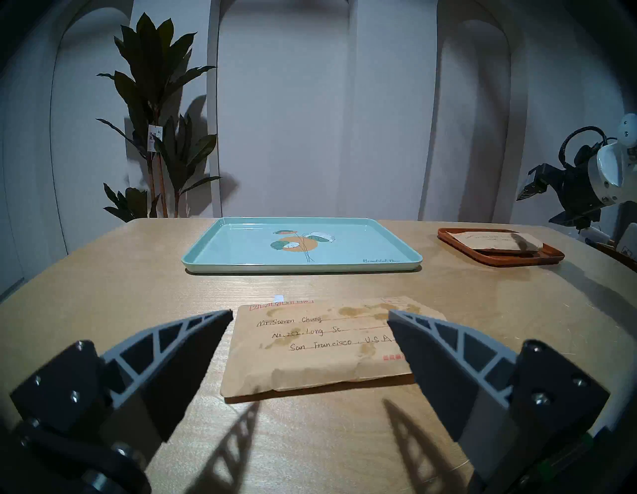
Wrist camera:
The extra depth of the spot at 478,92 over the blotched envelope near 320,344 is 134 cm.
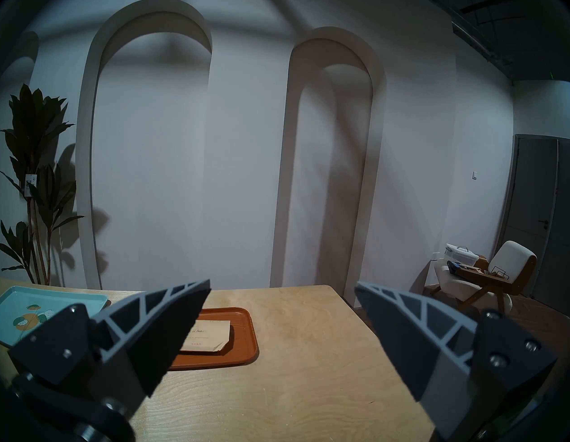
The extra depth of the spot at 86,184 over the orange-brown tray near 247,338 is 81 cm.
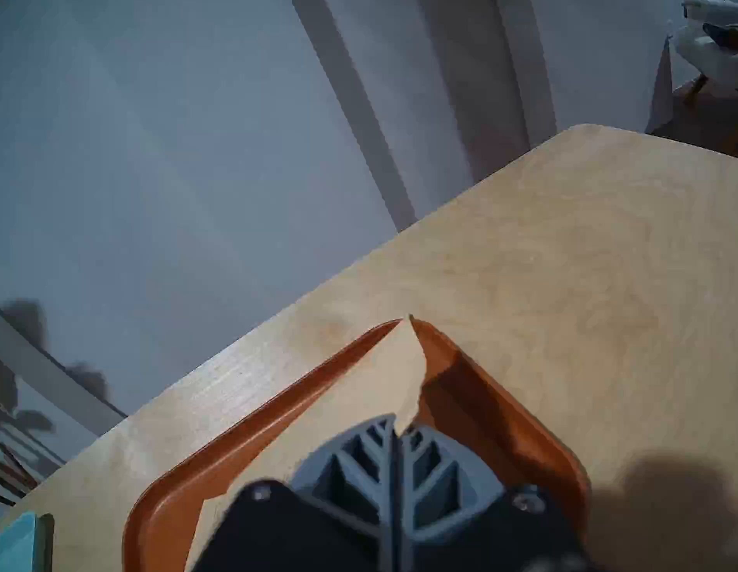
The extra depth of the spot at 412,200 over the spot at 164,26 is 70 cm.
